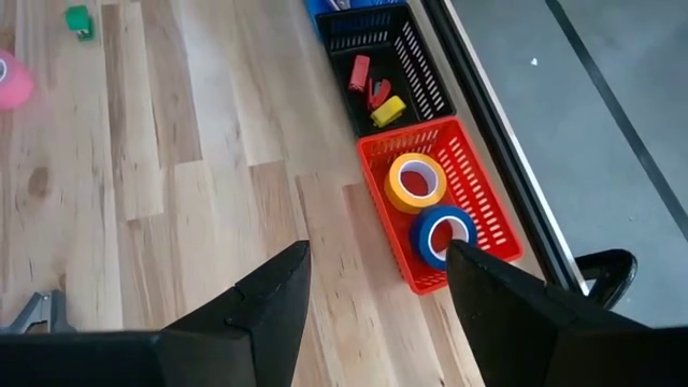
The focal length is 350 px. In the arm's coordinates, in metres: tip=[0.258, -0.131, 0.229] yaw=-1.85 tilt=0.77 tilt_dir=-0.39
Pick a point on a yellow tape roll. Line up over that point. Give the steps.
Yellow tape roll: pixel (416, 162)
Spot straight below the gripper: (331, 312)
Error right in the picture ≈ 0.085 m
Error up in the picture ≈ 0.149 m
Picture right, in the arm's axes = (cos(yaw), sin(yaw)) = (cos(-1.85), sin(-1.85)) = (-0.276, -0.961)
Picture up, in the arm's axes = (-sin(yaw), cos(yaw)) = (0.961, -0.276)
Move = error right * picture right + error up * picture up = 0.085 * (-0.276, -0.961) + 0.149 * (0.961, -0.276) = (0.120, -0.123) m
Goal = tip + move = (0.258, -0.131) + (0.120, -0.123) = (0.378, -0.254) m
Distance to move = sqrt(0.120^2 + (-0.123)^2) = 0.172 m
Lined up before the move (within 0.02 m)? 0.172 >= 0.02, so no
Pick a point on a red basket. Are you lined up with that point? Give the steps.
Red basket: pixel (435, 138)
Spot straight below the gripper: (331, 312)
Error right in the picture ≈ 0.107 m
Error up in the picture ≈ 0.178 m
Picture right, in the arm's axes = (cos(yaw), sin(yaw)) = (cos(-1.85), sin(-1.85)) = (-0.276, -0.961)
Picture up, in the arm's axes = (-sin(yaw), cos(yaw)) = (0.961, -0.276)
Move = error right * picture right + error up * picture up = 0.107 * (-0.276, -0.961) + 0.178 * (0.961, -0.276) = (0.142, -0.152) m
Goal = tip + move = (0.258, -0.131) + (0.142, -0.152) = (0.400, -0.283) m
Distance to move = sqrt(0.142^2 + (-0.152)^2) = 0.208 m
Lined up (within 0.02 m)? 0.208 >= 0.02, so no
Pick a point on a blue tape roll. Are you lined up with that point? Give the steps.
Blue tape roll: pixel (435, 214)
Spot straight below the gripper: (331, 312)
Error right in the picture ≈ 0.094 m
Error up in the picture ≈ 0.086 m
Picture right, in the arm's axes = (cos(yaw), sin(yaw)) = (cos(-1.85), sin(-1.85)) = (-0.276, -0.961)
Picture up, in the arm's axes = (-sin(yaw), cos(yaw)) = (0.961, -0.276)
Move = error right * picture right + error up * picture up = 0.094 * (-0.276, -0.961) + 0.086 * (0.961, -0.276) = (0.057, -0.114) m
Goal = tip + move = (0.258, -0.131) + (0.057, -0.114) = (0.315, -0.245) m
Distance to move = sqrt(0.057^2 + (-0.114)^2) = 0.127 m
Lined up (within 0.02 m)? 0.127 >= 0.02, so no
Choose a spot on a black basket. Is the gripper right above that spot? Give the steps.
Black basket: pixel (373, 31)
Spot straight below the gripper: (331, 312)
Error right in the picture ≈ 0.041 m
Error up in the picture ≈ 0.322 m
Picture right, in the arm's axes = (cos(yaw), sin(yaw)) = (cos(-1.85), sin(-1.85)) = (-0.276, -0.961)
Picture up, in the arm's axes = (-sin(yaw), cos(yaw)) = (0.961, -0.276)
Move = error right * picture right + error up * picture up = 0.041 * (-0.276, -0.961) + 0.322 * (0.961, -0.276) = (0.298, -0.128) m
Goal = tip + move = (0.258, -0.131) + (0.298, -0.128) = (0.556, -0.259) m
Distance to move = sqrt(0.298^2 + (-0.128)^2) = 0.324 m
Lined up (within 0.02 m)? 0.324 >= 0.02, so no
